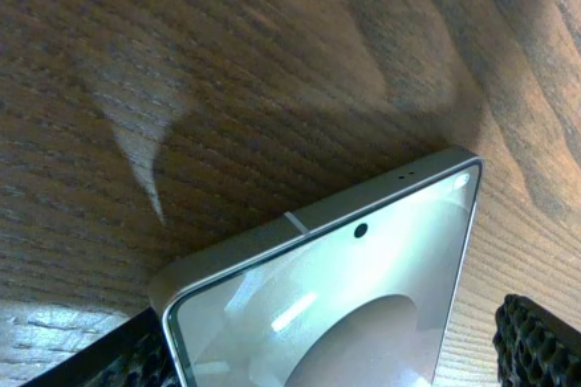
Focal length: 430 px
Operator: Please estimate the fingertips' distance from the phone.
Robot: About 0.9 centimeters
